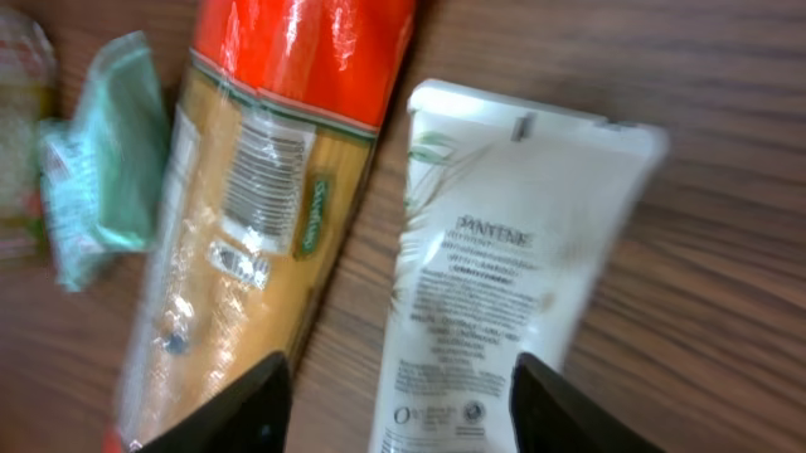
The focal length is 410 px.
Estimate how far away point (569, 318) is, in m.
0.144
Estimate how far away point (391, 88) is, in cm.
13.9
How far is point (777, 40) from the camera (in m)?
0.113
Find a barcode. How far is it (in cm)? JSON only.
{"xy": [267, 174], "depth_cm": 13.1}
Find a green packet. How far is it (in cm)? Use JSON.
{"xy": [105, 149], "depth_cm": 14.3}
